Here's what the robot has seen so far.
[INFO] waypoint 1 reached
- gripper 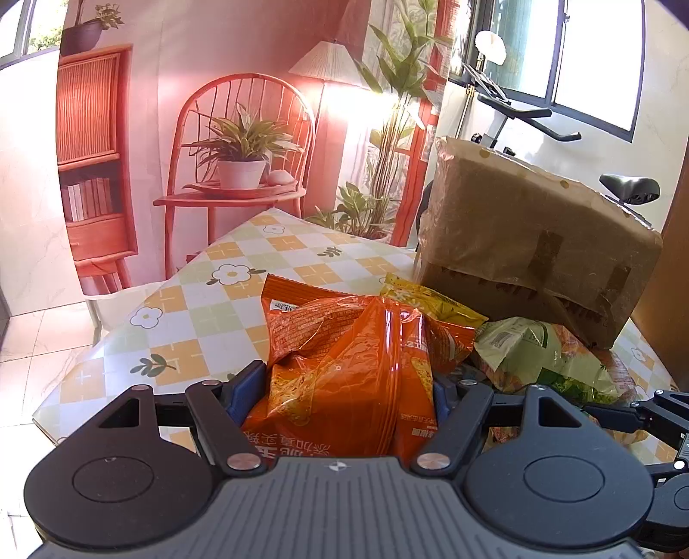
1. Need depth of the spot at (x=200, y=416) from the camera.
approx. 7.4cm
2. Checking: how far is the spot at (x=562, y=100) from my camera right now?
approx. 109.3cm
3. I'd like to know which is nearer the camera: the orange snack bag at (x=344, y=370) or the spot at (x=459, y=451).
the spot at (x=459, y=451)
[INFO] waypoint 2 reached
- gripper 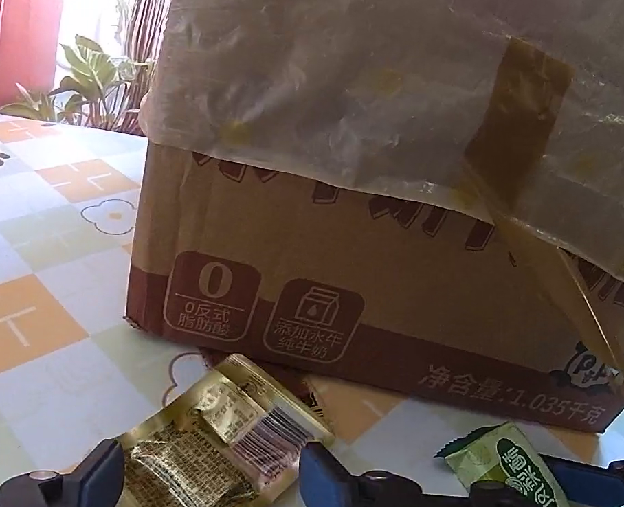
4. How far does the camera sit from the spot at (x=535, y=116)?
approx. 16.7cm
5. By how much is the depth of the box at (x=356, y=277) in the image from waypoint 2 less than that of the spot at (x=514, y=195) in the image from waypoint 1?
6.7cm
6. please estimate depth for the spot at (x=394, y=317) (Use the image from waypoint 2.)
approx. 21.7cm
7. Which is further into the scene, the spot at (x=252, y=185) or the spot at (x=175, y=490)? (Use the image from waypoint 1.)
the spot at (x=252, y=185)
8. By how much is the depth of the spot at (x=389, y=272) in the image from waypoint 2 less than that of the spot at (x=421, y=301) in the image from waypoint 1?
8.5cm
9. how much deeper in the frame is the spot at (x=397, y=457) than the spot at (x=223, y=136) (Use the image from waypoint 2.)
approx. 4.4cm
